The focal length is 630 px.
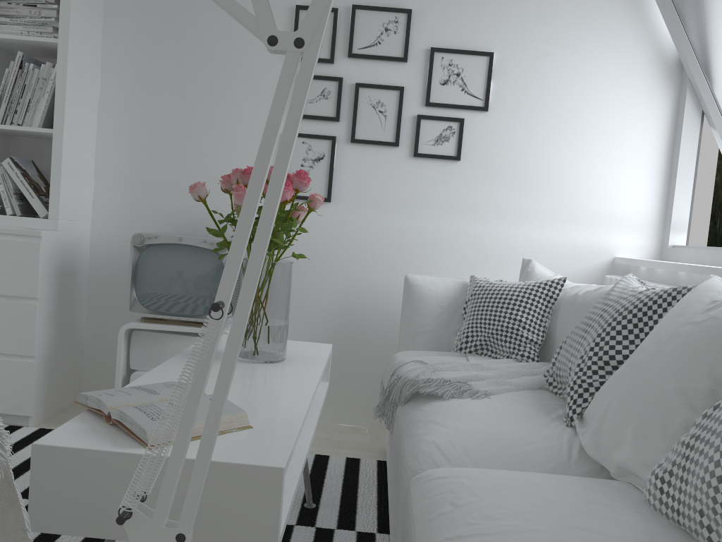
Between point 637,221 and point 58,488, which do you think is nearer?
point 58,488

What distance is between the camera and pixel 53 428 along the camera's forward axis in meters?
2.63

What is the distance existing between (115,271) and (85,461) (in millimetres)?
2033

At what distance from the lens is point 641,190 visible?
291cm

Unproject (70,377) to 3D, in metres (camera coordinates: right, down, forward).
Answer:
(-1.35, 0.49, 2.91)

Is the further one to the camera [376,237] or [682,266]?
[376,237]

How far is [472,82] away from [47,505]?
2436mm

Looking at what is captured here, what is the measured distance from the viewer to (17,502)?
0.85 meters

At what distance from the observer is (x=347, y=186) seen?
2938mm

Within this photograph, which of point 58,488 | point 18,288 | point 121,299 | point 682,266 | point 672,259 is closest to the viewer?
point 58,488

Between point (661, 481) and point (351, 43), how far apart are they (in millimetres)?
2319

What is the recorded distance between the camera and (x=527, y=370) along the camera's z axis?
2.14 meters

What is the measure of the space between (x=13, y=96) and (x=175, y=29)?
77 cm

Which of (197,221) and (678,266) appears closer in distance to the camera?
(678,266)

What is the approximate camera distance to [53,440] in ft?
3.70

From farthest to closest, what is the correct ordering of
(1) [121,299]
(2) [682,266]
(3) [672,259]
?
(1) [121,299], (3) [672,259], (2) [682,266]

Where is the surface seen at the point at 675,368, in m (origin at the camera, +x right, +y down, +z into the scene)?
(0.68, 0.21, 1.35)

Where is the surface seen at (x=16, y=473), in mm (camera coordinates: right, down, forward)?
(-1186, 698, 2153)

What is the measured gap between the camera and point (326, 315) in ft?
9.77

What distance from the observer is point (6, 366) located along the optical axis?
2580 mm

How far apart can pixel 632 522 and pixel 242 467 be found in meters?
0.70

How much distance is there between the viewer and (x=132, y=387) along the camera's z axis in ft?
4.64

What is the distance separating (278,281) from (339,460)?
1.00 m
